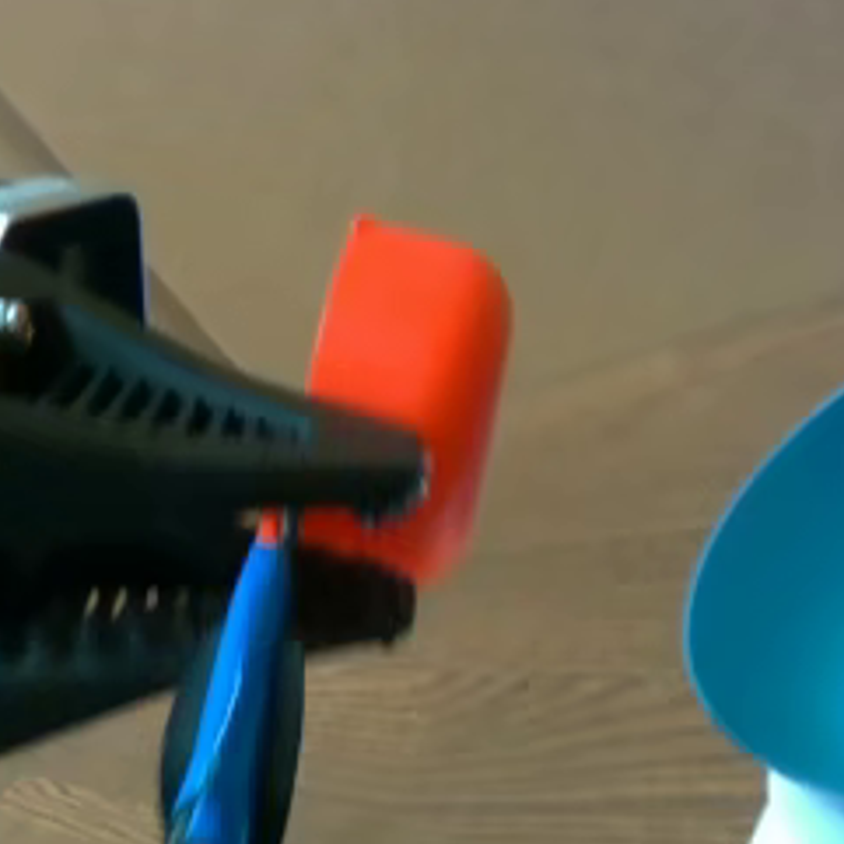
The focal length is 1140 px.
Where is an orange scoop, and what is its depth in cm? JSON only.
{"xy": [411, 351], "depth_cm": 16.9}
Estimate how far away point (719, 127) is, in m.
0.553
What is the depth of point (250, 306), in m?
0.915
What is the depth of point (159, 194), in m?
0.873
